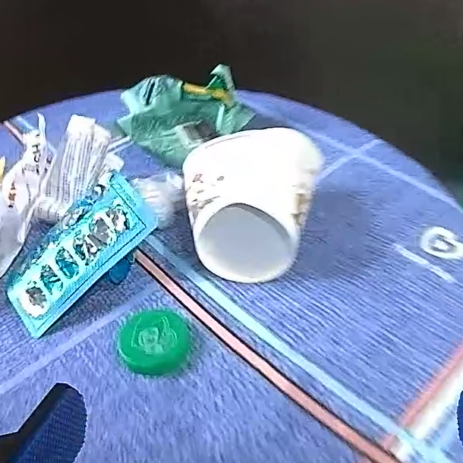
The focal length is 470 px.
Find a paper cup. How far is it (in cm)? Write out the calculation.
Pixel: (250, 181)
Endpoints: (188, 213), (310, 200)
Apparent size = sqrt((310 - 188)^2 + (213 - 200)^2) = 123 px
Real size: about 6.6 cm
Depth = focal length * real size / apparent size = 470 * 6.6 / 123 = 25.2 cm
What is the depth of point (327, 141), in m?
0.35
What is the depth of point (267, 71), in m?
1.07
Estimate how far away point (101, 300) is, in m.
0.26
